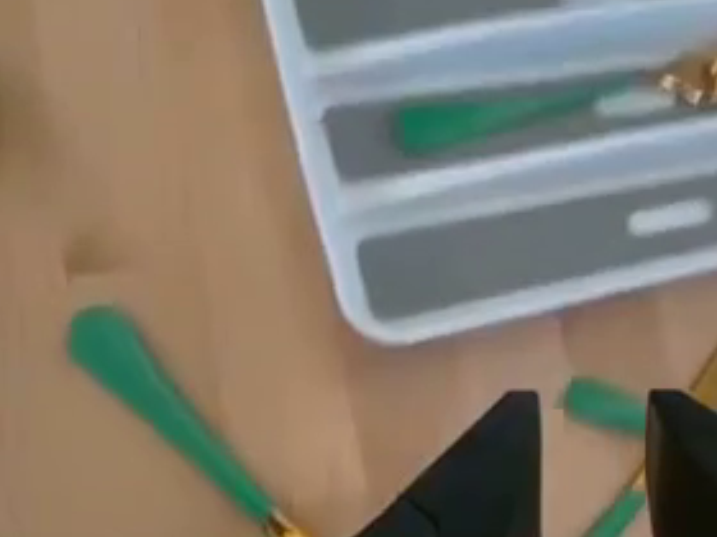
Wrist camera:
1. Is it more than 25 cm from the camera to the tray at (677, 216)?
Yes.
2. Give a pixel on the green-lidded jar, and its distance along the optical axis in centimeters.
I don't see any green-lidded jar in this image.
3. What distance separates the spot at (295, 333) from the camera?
About 33.8 cm.
